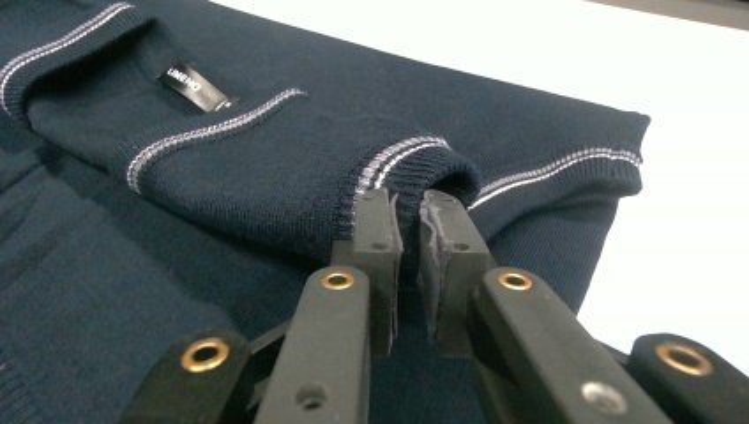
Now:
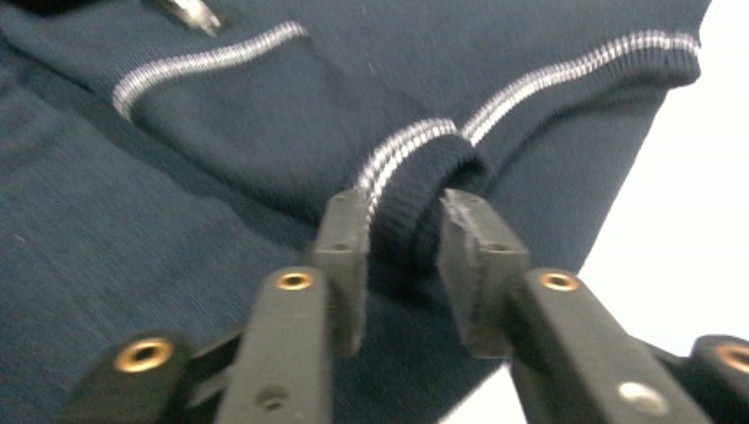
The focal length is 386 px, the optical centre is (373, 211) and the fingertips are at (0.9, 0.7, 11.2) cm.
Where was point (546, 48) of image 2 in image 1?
[516, 155]
